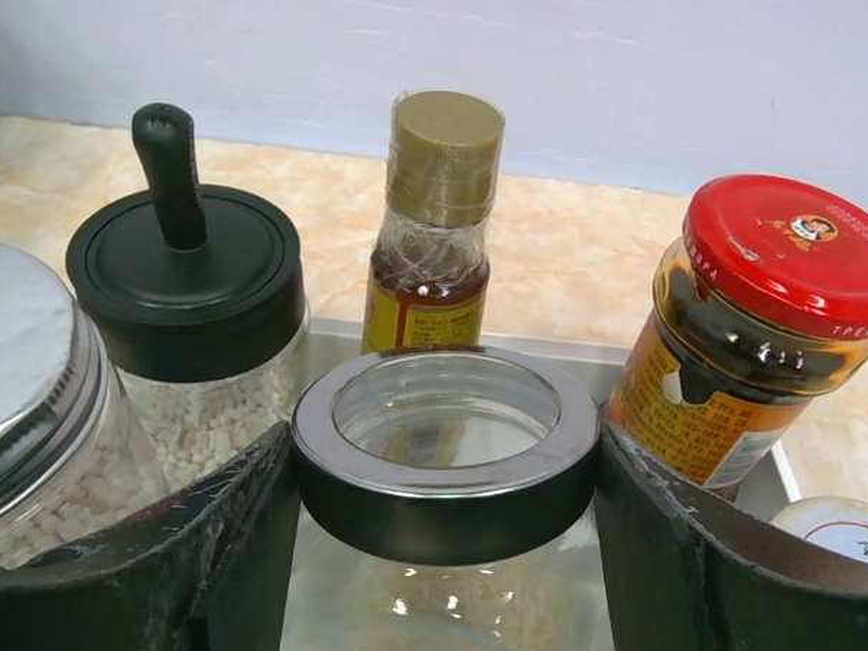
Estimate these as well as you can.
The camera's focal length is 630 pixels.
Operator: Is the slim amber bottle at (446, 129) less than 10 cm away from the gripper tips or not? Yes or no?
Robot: Yes.
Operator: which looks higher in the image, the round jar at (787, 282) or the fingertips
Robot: The round jar at (787, 282).
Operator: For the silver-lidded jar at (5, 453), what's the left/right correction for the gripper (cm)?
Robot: Left 6 cm.
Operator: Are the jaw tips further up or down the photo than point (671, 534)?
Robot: Up.
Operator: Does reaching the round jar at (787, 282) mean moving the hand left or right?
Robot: Right.
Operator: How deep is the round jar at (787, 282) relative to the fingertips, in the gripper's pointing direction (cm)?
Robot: Roughly 4 cm.
